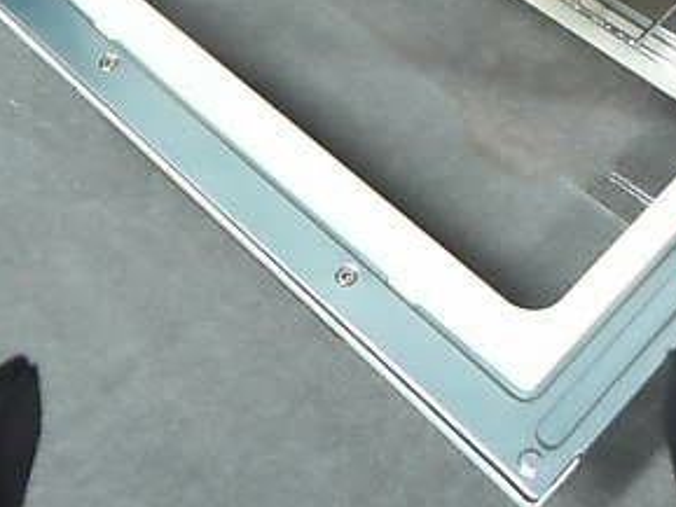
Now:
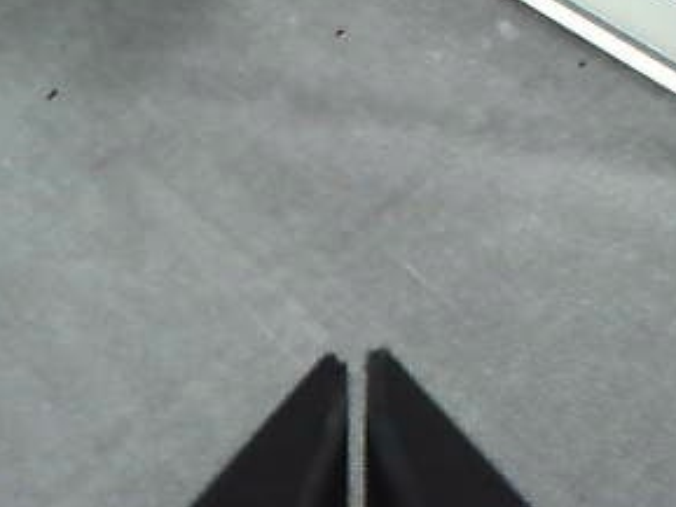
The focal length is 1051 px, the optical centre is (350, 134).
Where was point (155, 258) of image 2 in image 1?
[161, 199]
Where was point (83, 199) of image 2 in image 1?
[88, 139]
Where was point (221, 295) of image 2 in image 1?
[227, 237]
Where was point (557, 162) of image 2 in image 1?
[569, 109]
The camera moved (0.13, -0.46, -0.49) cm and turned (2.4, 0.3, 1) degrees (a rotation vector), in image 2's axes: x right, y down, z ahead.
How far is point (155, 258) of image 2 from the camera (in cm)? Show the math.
Match in image 1: (161, 199)
Lens distortion: small
Corrected for the turn = (161, 199) rotated by (-2.4, -0.3, -1) degrees = (156, 247)
Shift in y = 247 - 258 = -11 px
Pixels from centre = 247 - 134 = 113 px
Depth = (focal length * move down - pixels from centre * move ahead) / shift = (1051 * (-0.46) - 113 * (-0.49)) / (-11) = (-483.46 - (-55.37)) / (-11) = -428.09 / (-11) = 38.9 cm
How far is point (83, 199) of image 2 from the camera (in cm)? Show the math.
Match in image 1: (88, 139)
Lens distortion: small
Corrected for the turn = (88, 139) rotated by (-2.4, -0.3, -1) degrees = (82, 188)
Shift in y = 188 - 199 = -11 px
Pixels from centre = 188 - 134 = 54 px
Depth = (focal length * move down - pixels from centre * move ahead) / shift = (1051 * (-0.46) - 54 * (-0.49)) / (-11) = (-483.46 - (-26.46)) / (-11) = -457 / (-11) = 41.5 cm
